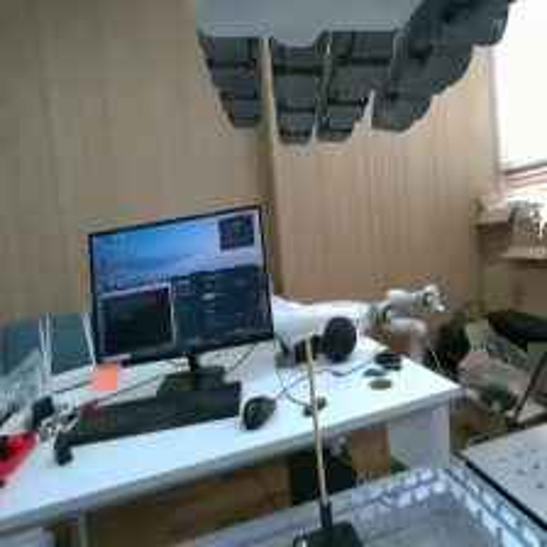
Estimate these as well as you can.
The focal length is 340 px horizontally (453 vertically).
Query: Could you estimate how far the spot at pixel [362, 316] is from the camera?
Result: around 1208 millimeters
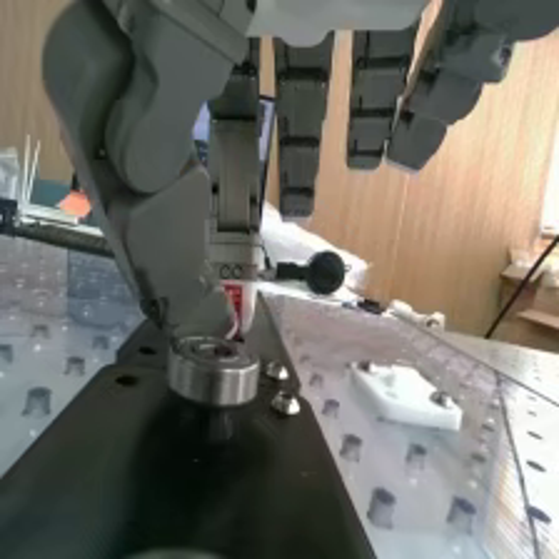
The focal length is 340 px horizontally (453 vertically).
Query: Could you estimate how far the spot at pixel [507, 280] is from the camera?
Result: around 2947 millimeters
